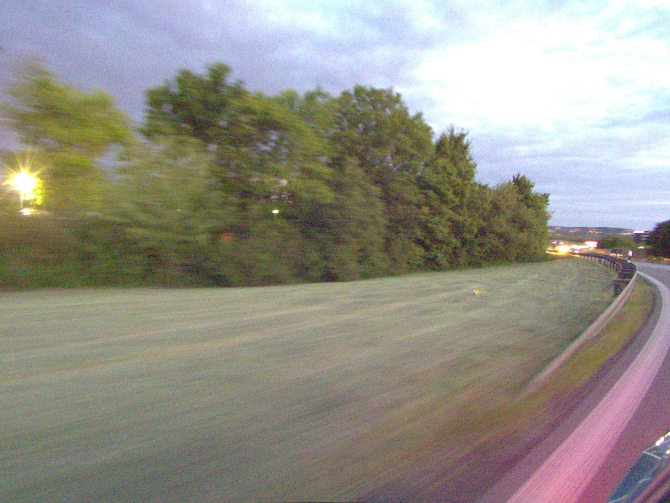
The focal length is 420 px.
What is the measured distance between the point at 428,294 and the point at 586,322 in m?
4.85

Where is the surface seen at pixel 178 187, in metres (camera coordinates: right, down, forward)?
(-7.67, -3.00, 20.12)

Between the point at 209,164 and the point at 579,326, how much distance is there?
66.3 feet

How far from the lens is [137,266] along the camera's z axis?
56.9 feet

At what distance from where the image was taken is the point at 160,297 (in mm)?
12960

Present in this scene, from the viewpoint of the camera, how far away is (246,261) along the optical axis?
58.4 ft

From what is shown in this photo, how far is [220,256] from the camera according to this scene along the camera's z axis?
57.8ft

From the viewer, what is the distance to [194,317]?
835cm

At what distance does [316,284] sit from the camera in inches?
692

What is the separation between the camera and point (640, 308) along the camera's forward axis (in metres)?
10.0

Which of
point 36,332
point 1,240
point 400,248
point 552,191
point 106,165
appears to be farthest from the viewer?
point 552,191

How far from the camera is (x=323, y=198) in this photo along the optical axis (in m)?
20.8

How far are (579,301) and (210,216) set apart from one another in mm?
14619

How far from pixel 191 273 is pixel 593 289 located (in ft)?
50.6

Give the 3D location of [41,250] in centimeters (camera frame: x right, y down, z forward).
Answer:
(-1138, -4, 1576)

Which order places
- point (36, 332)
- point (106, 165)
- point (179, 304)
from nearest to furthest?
point (36, 332)
point (179, 304)
point (106, 165)

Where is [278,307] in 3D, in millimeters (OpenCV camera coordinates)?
(-1387, 1301, 10126)

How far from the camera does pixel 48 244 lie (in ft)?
52.2

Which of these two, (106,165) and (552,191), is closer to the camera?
(106,165)

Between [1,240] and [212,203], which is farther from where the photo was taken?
[212,203]

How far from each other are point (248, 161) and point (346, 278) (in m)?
9.05

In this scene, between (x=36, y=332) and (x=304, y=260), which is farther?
(x=304, y=260)

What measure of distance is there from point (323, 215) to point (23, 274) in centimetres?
1277
